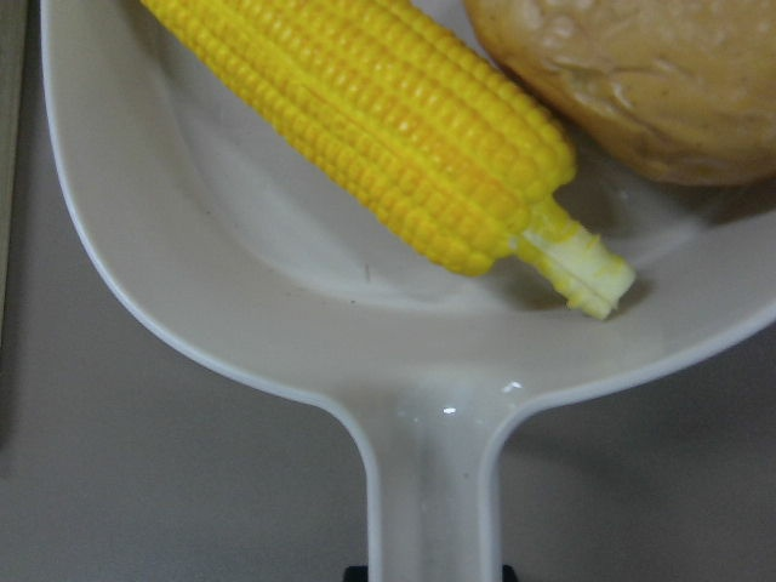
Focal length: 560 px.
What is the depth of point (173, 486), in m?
0.227
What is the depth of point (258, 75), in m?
0.160
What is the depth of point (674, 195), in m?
0.168
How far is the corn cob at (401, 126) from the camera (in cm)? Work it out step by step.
Real size ≈ 5.0 cm
Endpoints: (347, 190), (468, 49)
Size in pixels = sqrt((468 - 347)^2 + (190 - 49)^2) = 186 px
Distance from the camera = focal length * real size / size in pixels = 560 * 5.0 / 186 = 15.1 cm
